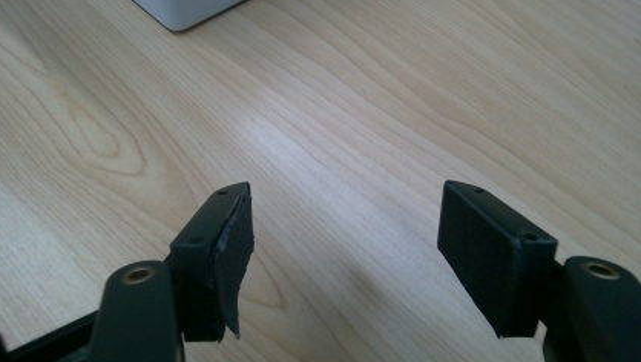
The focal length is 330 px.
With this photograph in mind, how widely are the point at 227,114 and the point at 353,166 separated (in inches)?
2.43

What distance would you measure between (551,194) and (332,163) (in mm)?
108

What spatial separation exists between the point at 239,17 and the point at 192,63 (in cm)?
4.1

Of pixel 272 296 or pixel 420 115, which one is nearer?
pixel 272 296

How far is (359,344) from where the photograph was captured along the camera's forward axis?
0.389 feet

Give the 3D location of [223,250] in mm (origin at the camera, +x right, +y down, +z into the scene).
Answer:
(-20, 14, 69)

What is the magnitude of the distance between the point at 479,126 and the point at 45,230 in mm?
194

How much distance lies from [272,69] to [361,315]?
0.121 meters

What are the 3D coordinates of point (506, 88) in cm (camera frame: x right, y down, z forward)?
(10.6, -5.3, 18.8)

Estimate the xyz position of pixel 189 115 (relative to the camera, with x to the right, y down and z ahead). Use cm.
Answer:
(-5.8, -2.9, 14.8)

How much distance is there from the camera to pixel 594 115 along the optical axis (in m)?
0.190

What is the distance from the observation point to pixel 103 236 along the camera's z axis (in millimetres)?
120

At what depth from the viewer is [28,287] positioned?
4.31 inches

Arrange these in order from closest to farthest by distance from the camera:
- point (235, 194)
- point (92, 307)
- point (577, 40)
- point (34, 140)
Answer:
1. point (235, 194)
2. point (92, 307)
3. point (34, 140)
4. point (577, 40)

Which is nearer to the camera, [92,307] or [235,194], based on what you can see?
[235,194]

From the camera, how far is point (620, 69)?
212 mm

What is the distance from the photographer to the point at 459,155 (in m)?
0.162

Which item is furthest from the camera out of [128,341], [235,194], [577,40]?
[577,40]

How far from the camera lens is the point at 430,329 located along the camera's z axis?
125 millimetres

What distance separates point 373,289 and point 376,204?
35 millimetres

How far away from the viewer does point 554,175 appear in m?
0.166

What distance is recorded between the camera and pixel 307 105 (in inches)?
6.33
